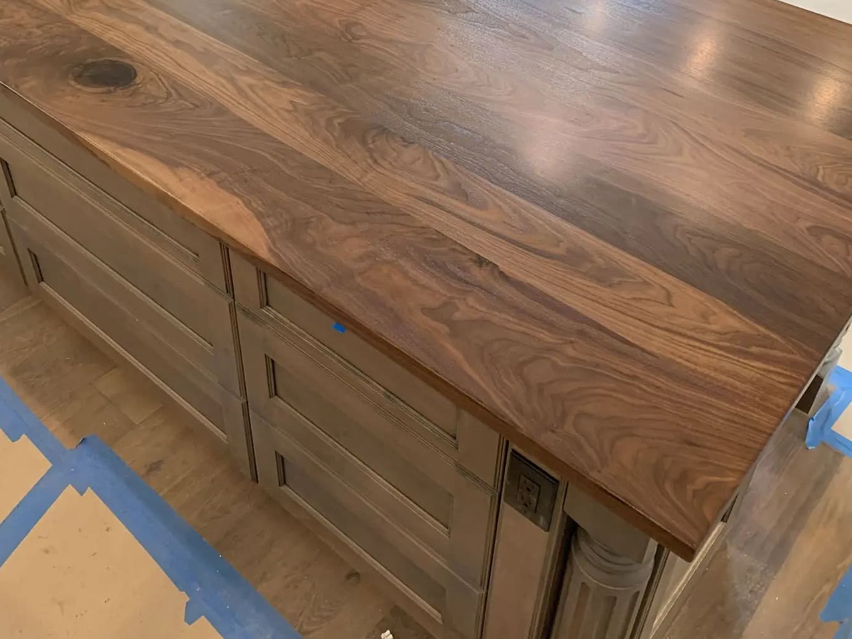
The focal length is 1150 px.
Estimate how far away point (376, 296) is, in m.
1.556
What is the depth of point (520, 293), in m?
1.557
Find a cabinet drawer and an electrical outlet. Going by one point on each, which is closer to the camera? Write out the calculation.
Cabinet drawer: pixel (371, 452), depth ≈ 179.7 cm
Electrical outlet: pixel (530, 491), depth ≈ 152.7 cm
Depths: 152.7 < 179.7
Closer: electrical outlet
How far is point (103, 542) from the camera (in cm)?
215.1
